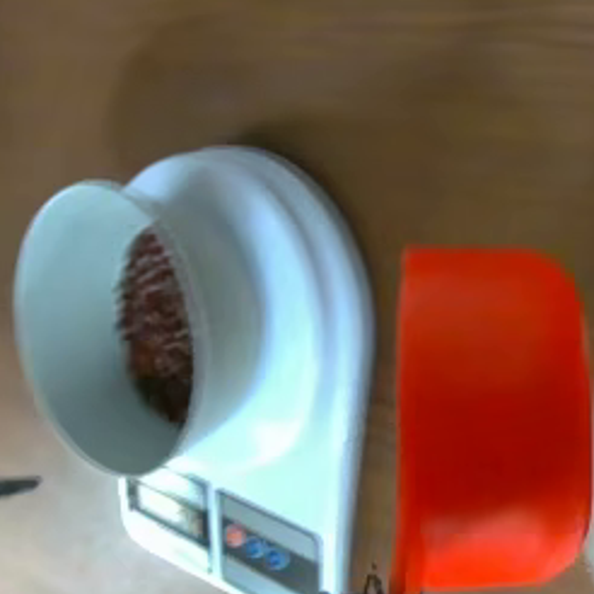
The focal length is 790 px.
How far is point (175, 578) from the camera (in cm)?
45.7
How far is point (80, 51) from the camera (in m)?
0.431
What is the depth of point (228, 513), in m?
0.392
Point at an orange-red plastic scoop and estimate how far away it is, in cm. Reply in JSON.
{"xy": [493, 329], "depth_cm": 9.8}
